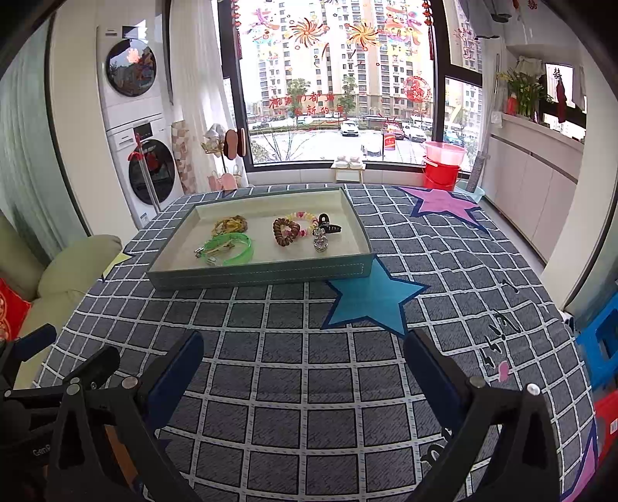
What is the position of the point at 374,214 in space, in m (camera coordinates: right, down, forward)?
(0.126, -0.086, 0.399)

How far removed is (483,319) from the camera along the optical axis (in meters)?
0.205

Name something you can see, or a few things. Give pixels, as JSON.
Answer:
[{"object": "window", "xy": [340, 58]}]

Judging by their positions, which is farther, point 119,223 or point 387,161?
point 387,161

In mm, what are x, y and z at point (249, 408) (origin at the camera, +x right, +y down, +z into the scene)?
(-44, 119, 166)

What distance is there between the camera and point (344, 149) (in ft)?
6.299

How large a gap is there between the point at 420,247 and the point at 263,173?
200.7 centimetres

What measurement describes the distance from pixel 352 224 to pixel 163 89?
7.111 ft

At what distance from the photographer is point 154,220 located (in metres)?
0.463

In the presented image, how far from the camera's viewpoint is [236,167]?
1.928m

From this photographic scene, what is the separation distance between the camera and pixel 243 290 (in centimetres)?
27.7

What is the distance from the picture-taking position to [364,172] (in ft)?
6.327

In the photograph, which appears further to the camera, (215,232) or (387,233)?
(215,232)

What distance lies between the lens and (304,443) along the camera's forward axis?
141 mm

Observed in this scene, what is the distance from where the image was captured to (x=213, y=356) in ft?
0.680

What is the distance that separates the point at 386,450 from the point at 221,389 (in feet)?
0.480

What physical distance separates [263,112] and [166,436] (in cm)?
222.4

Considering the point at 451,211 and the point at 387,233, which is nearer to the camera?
the point at 387,233
